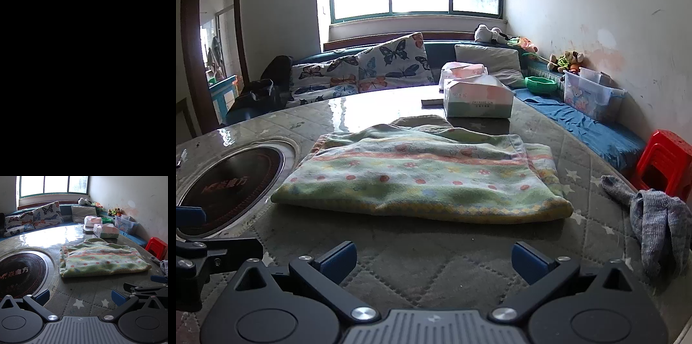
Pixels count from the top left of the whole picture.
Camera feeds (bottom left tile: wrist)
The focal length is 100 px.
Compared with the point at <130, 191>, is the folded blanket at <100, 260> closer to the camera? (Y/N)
Y

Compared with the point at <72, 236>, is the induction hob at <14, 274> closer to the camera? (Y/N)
Y

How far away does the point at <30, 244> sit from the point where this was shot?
Somewhere near 38.0 centimetres.

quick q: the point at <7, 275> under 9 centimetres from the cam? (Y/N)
N

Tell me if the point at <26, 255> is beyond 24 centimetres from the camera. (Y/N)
Y

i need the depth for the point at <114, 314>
Maybe 6.1 centimetres.

